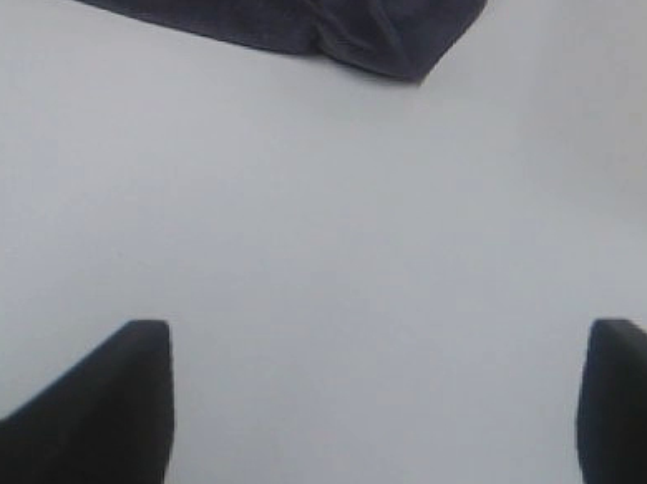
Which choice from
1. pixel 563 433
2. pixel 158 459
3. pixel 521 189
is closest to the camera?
pixel 158 459

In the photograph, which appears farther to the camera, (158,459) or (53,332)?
(53,332)

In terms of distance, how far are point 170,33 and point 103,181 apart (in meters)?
0.113

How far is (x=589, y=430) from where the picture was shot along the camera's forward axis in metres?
0.118

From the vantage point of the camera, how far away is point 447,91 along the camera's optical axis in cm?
46.3

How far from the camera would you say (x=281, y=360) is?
0.365m

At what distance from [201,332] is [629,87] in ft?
0.930

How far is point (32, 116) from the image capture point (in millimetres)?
439

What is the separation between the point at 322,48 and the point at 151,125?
107mm

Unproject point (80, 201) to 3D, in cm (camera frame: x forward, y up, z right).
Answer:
(40.9, 2.0, -11.6)

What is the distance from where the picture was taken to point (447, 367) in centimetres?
36.5

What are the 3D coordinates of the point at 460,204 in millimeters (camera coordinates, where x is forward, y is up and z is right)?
(417, 19, 69)

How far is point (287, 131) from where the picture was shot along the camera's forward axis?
0.441 meters

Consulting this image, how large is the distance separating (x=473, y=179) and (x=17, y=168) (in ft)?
0.748

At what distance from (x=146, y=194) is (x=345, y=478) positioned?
0.168 metres

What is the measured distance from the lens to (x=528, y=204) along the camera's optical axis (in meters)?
0.419

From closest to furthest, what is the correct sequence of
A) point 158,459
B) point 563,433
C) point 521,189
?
point 158,459, point 563,433, point 521,189

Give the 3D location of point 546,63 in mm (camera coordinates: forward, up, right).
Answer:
(480, 106, 133)

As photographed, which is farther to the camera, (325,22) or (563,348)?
(325,22)

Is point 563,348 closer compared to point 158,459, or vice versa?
point 158,459

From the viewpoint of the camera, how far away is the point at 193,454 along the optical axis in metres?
0.341

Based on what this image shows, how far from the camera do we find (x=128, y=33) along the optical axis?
0.479 m

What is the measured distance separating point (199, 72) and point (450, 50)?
0.147m
